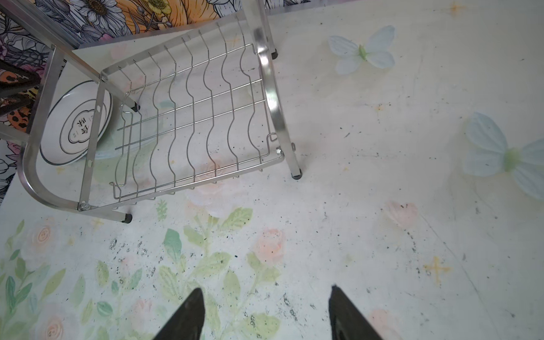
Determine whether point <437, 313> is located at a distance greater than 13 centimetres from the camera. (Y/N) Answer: Y
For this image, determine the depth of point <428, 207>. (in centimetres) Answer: 26.0 centimetres
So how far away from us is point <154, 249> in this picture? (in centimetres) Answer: 32.8 centimetres
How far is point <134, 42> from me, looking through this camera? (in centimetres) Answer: 53.0 centimetres
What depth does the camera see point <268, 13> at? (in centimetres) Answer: 46.2 centimetres
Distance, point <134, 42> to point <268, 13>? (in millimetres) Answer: 348 millimetres
